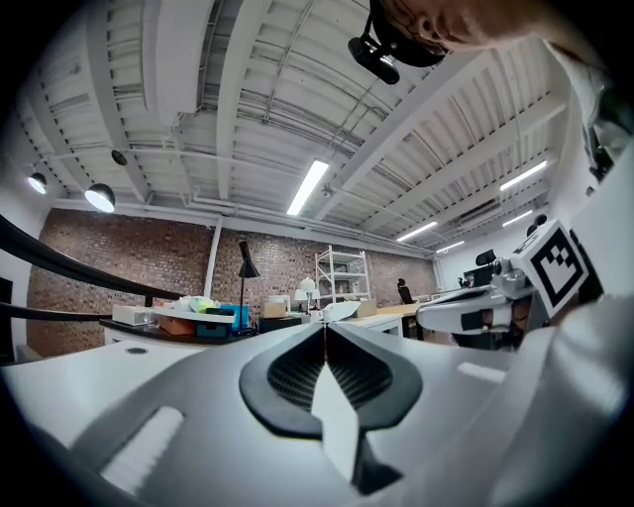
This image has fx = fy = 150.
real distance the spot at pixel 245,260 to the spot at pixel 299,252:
2537 mm
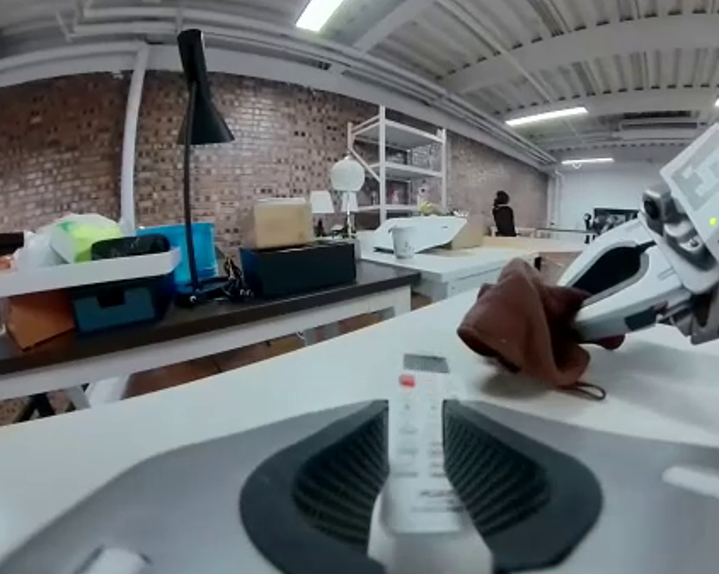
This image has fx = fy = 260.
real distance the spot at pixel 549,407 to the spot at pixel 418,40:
3503 mm
